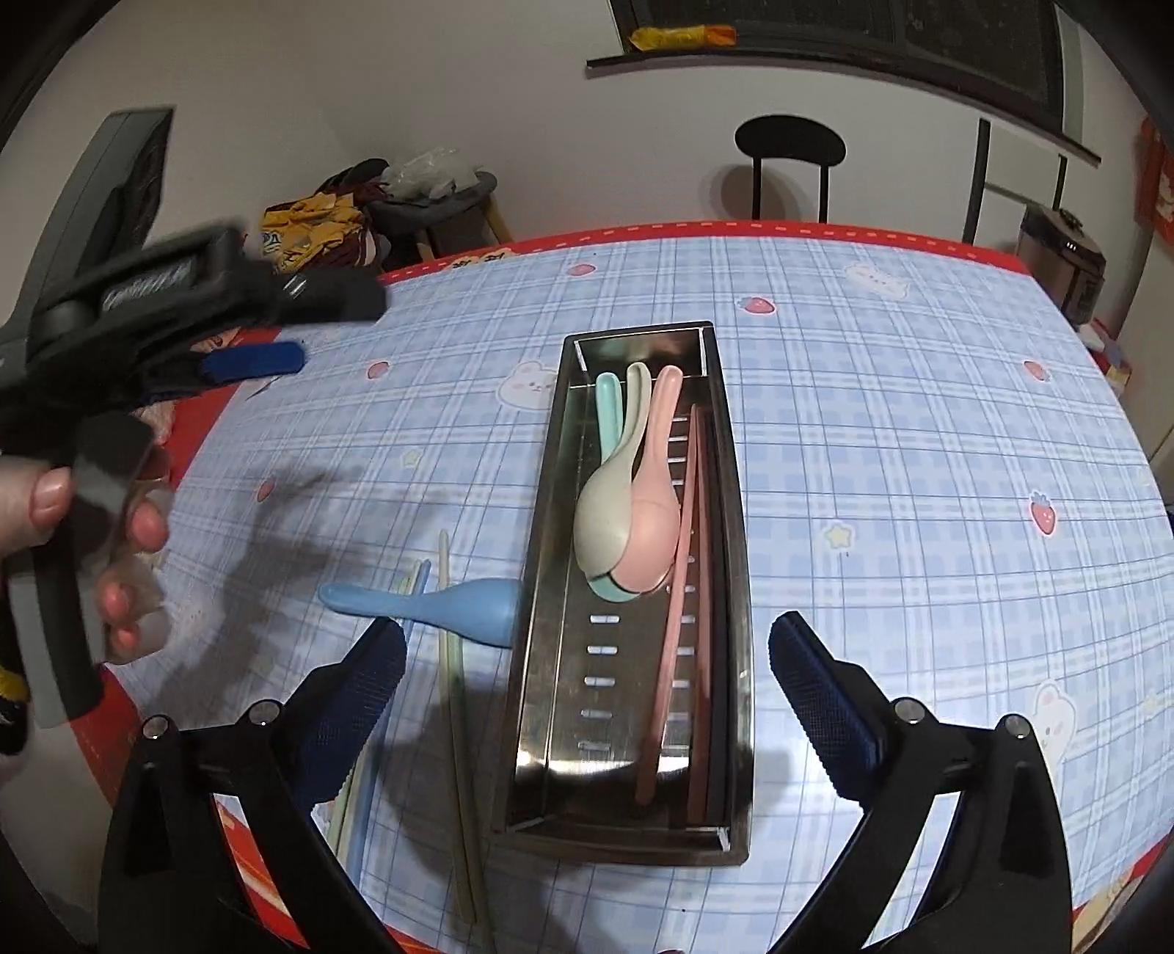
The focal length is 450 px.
Q: Which one is closer up, the blue spoon seen at 478,610 or the teal spoon seen at 609,402?
A: Closer: the blue spoon
Q: Does the tray stretch wider than 200 millimeters? Yes or no?
A: No.
Q: the depth at the tray? Answer in mm.
A: It's about 207 millimeters away.
